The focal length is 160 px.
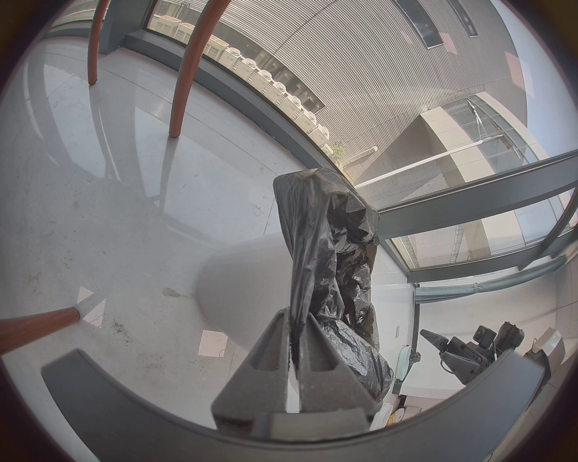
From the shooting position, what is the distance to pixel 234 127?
1.287 feet

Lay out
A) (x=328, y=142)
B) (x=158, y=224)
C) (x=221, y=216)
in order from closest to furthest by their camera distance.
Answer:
(x=158, y=224)
(x=221, y=216)
(x=328, y=142)

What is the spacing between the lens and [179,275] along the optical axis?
25.2cm

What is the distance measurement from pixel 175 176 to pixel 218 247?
0.18m

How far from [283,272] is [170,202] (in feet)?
1.05

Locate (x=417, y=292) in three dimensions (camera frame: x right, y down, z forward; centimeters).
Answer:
(204.9, 98.4, 195.1)

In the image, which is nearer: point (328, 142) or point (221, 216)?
point (221, 216)

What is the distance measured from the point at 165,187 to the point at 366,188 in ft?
2.64

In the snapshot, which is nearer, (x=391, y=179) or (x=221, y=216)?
(x=221, y=216)

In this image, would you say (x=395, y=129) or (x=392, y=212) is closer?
(x=395, y=129)

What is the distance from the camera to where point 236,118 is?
0.40 metres

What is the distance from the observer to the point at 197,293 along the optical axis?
10.52 inches

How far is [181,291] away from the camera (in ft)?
0.81

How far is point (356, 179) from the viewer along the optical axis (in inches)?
27.34

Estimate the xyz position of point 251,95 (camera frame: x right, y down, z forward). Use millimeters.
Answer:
(-121, -429, 387)

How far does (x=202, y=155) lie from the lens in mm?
320

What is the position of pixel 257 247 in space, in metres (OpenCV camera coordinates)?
(-0.079, 0.042, 0.383)

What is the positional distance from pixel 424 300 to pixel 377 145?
105.03 inches

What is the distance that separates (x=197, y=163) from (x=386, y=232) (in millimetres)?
904

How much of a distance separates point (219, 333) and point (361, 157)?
75.4 centimetres

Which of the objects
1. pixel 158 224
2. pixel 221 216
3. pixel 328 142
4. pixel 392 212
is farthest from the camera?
pixel 392 212

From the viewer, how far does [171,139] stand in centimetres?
27.0

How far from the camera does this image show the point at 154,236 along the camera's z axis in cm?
23.3
